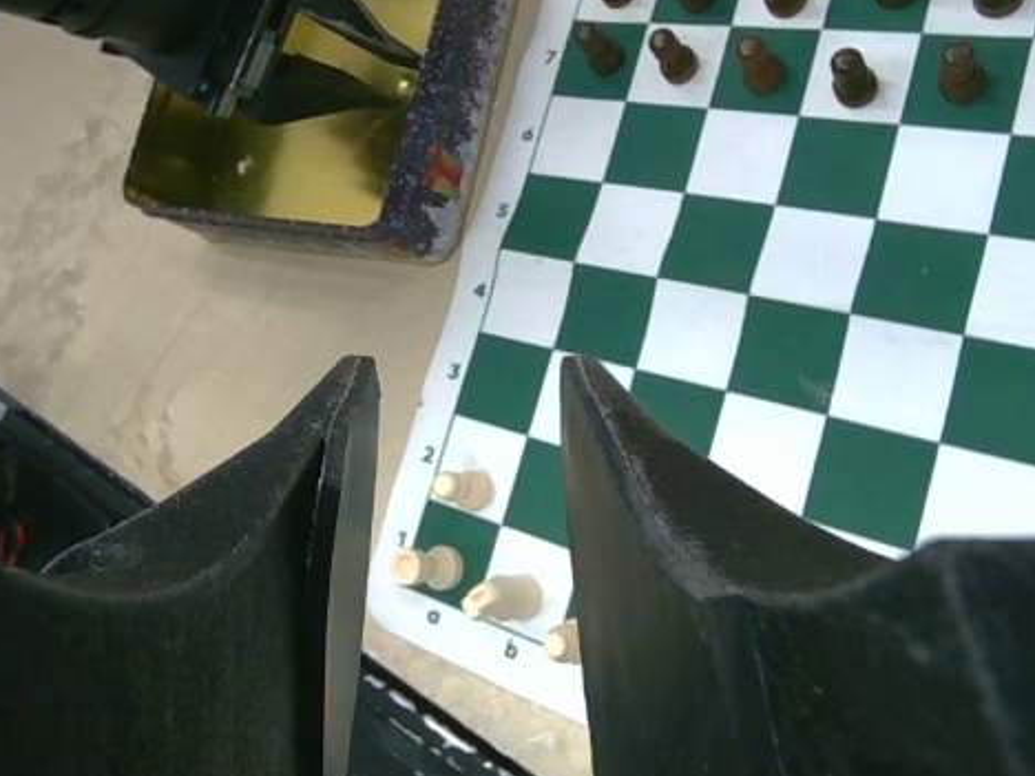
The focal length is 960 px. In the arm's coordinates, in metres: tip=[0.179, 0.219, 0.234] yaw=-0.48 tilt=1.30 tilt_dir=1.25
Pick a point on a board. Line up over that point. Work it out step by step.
Board: pixel (1002, 317)
Where the gripper would land: (800, 516)
Gap right in the picture ≈ 0.073 m
Gap up in the picture ≈ 0.058 m
Picture right, in the arm's axes = (cos(yaw), sin(yaw)) = (cos(-0.48), sin(-0.48)) = (0.887, -0.462)
Picture up, in the arm's axes = (-sin(yaw), cos(yaw)) = (0.462, 0.887)
Move = gap right · picture right + gap up · picture up = 0.073 · (0.887, -0.462) + 0.058 · (0.462, 0.887) = (0.092, 0.018) m
Goal = tip + move = (0.179, 0.219) + (0.092, 0.018) = (0.271, 0.237) m
Distance to move = √(0.092² + 0.018²) = 0.094 m
Lined up before moving (within 0.02 m)? 0.094 ≥ 0.02, so no
